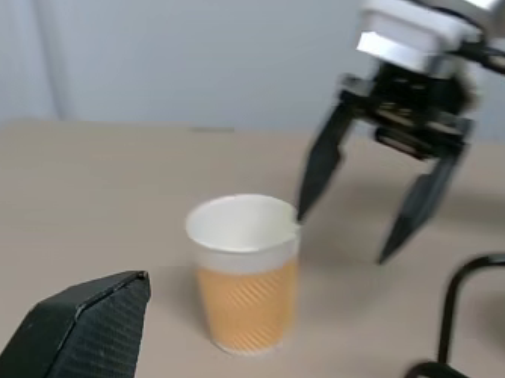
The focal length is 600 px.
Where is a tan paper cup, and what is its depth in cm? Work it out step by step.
Position in the image: (244, 235)
Edges: (235, 196), (269, 349)
Apparent size = √((269 − 235)² + (349 − 196)²) = 157 px
True size ≈ 10.3 cm
Depth = focal length × true size ÷ apparent size = 600 × 10.3 ÷ 157 = 39.4 cm
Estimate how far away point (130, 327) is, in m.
0.093
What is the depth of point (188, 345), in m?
0.398
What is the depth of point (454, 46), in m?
0.279
